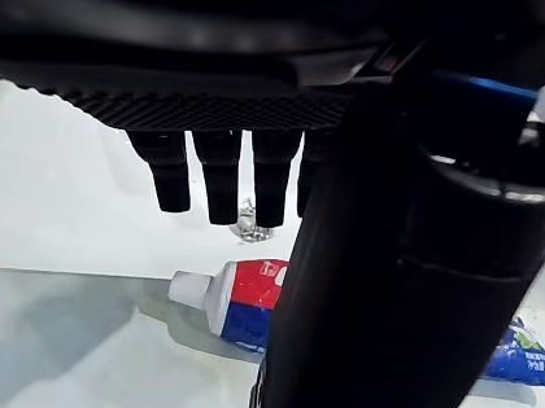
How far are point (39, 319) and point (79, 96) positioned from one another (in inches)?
6.04

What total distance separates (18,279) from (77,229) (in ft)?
0.14

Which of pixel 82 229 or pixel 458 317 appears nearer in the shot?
pixel 458 317

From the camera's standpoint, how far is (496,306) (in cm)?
4.1

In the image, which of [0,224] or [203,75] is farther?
[0,224]

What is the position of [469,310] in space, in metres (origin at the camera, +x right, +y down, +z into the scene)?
(0.021, 0.011, 0.041)

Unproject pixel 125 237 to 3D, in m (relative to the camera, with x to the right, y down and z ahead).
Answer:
(-0.085, 0.020, 0.233)

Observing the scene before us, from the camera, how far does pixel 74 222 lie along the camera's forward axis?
0.24 metres

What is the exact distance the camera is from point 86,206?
25.1 cm

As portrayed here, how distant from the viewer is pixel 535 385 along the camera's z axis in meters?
0.18

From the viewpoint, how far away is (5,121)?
1.022 feet

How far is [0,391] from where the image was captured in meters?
0.15

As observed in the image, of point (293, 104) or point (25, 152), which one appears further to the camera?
point (25, 152)

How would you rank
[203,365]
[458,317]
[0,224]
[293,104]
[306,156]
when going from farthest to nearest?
[0,224] → [203,365] → [306,156] → [293,104] → [458,317]

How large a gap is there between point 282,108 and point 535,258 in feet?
0.14

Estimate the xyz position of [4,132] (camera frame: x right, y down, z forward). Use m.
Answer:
(-0.191, -0.049, 0.299)

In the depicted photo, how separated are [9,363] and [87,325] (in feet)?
0.10

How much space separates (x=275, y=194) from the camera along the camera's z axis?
144 mm

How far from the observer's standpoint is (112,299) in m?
0.19

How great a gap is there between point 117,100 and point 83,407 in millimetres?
138

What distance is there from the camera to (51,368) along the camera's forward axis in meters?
0.16

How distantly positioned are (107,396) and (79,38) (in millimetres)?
152

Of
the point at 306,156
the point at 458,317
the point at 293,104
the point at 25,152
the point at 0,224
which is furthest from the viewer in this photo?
the point at 25,152
